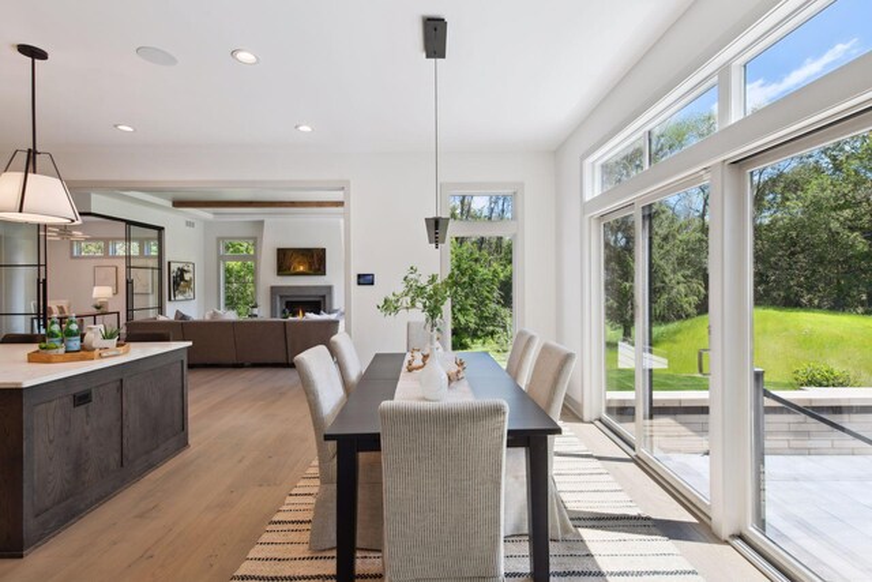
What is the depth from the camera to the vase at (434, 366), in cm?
202.7
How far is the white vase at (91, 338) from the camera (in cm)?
271.9
